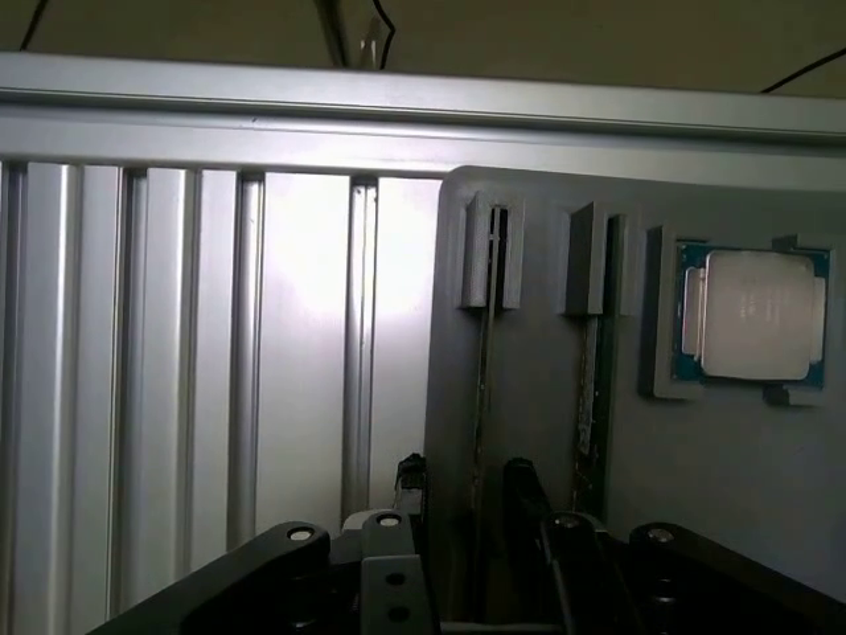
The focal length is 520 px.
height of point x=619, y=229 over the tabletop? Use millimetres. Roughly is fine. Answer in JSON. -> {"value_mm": 22}
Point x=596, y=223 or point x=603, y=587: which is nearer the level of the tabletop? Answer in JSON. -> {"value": "point x=596, y=223"}
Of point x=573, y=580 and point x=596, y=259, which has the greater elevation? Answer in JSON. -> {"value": "point x=573, y=580"}
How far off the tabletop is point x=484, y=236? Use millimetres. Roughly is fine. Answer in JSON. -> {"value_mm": 22}
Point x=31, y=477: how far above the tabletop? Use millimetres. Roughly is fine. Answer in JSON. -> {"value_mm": 0}
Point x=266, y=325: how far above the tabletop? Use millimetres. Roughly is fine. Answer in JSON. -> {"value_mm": 0}
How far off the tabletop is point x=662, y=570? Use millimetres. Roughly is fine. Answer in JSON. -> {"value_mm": 84}
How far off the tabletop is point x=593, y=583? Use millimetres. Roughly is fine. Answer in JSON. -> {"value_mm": 96}
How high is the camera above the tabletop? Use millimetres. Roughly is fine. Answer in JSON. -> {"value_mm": 178}
